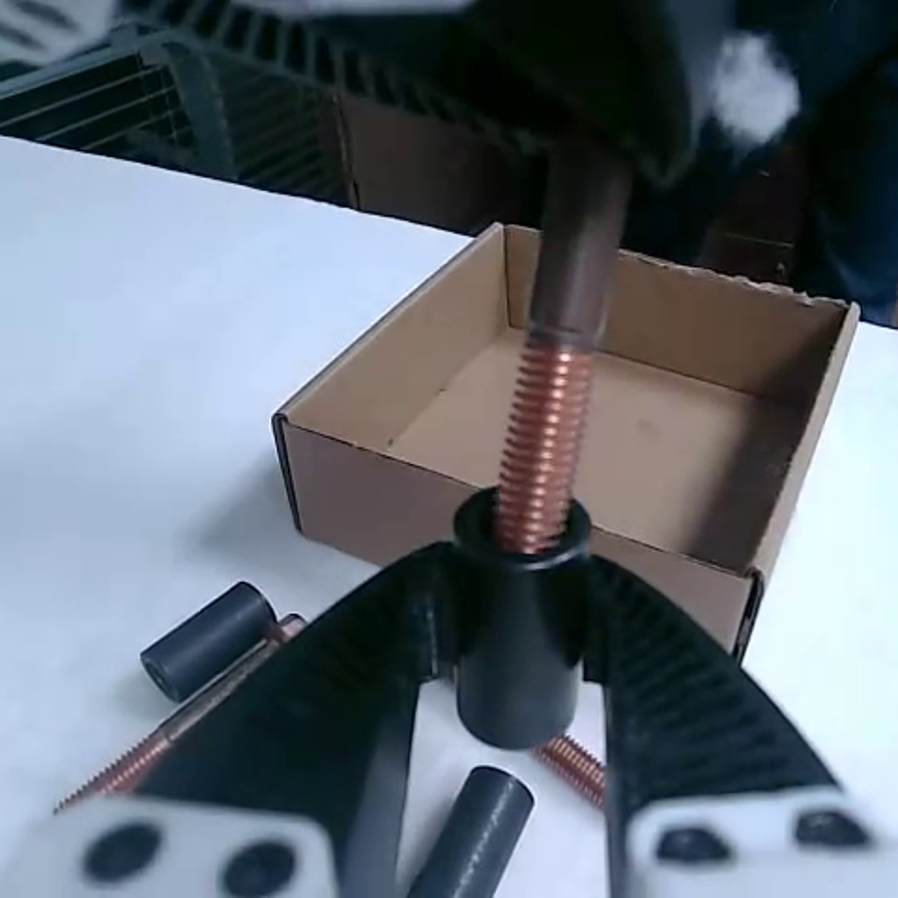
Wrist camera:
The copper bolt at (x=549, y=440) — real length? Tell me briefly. 5.6 cm.
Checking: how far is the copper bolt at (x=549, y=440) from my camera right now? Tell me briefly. Depth: 11.7 cm.
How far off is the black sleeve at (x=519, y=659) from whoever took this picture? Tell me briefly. Looks like 12.8 cm.
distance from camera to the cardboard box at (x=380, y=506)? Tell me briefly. Around 27.2 cm.
